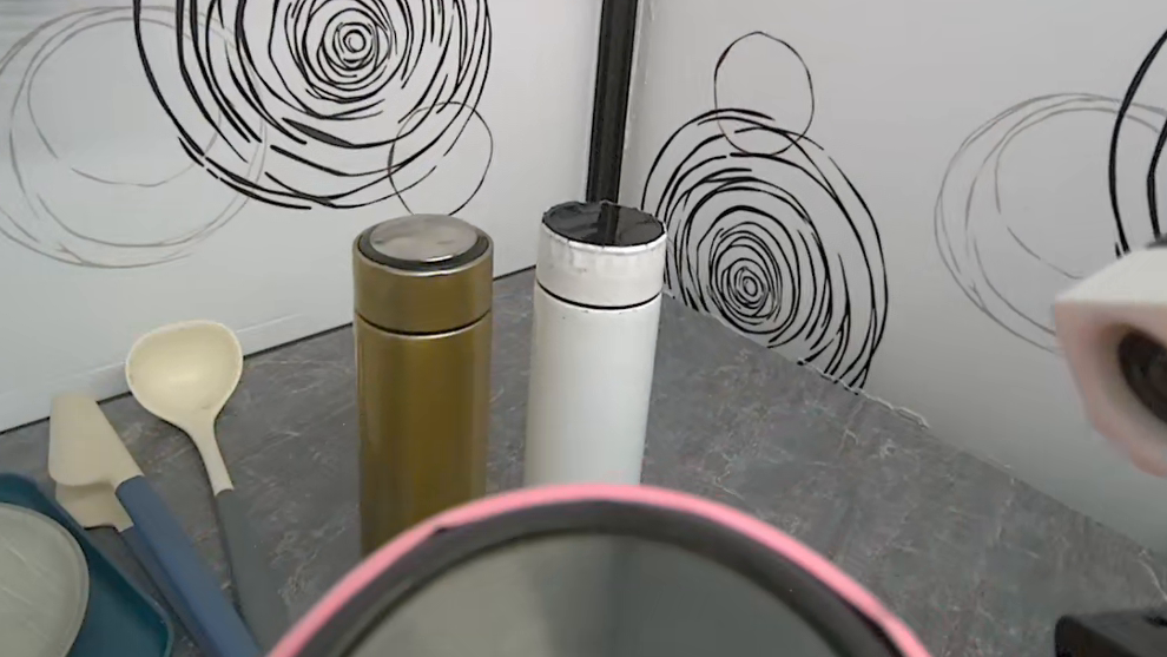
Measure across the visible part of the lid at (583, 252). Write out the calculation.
Actual size ≈ 5.9 cm
Opposite edges: (539, 247), (664, 261)
Size in the image = √((664 - 539)² + (261 - 247)²) = 126 px
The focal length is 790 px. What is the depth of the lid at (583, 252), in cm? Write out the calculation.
Distance = focal length · actual size / size in the image = 790 · 5.9 / 126 = 37.0 cm
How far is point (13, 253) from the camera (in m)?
0.57
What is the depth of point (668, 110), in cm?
88.3
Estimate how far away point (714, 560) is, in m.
0.08
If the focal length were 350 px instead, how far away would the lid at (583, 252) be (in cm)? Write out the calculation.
Distance = focal length · actual size / size in the image = 350 · 5.9 / 126 = 16.4 cm
